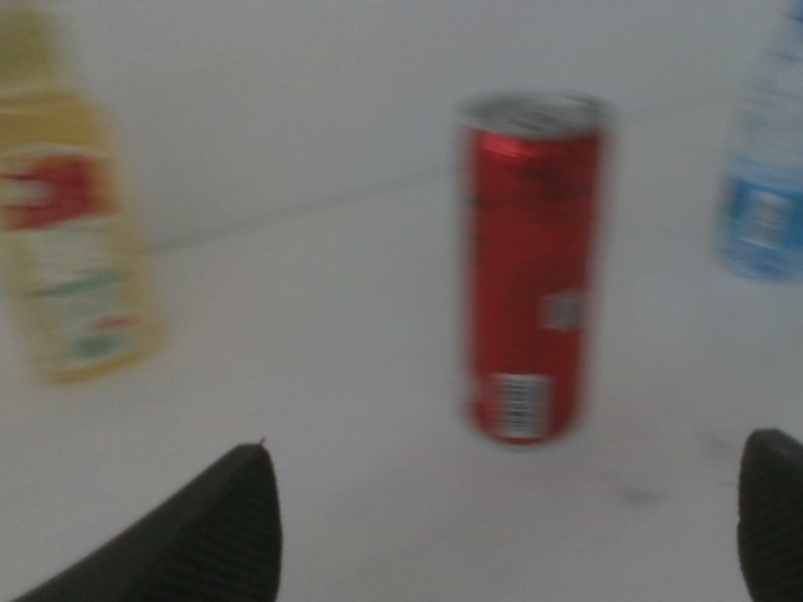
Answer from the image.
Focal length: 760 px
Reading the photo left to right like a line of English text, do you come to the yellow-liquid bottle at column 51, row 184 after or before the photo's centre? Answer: before
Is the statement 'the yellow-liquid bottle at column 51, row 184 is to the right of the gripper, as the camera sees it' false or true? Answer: false
